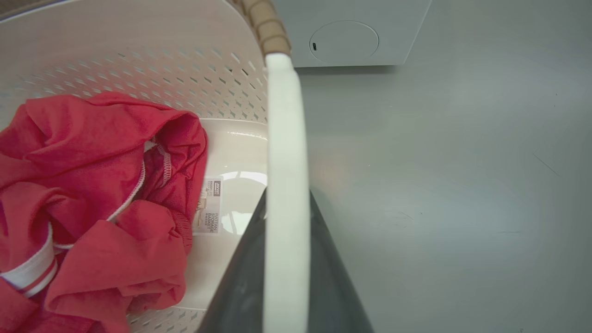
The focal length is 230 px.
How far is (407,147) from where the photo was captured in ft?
0.684

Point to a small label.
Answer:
(211, 205)

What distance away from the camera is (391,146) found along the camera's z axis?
21.0 cm
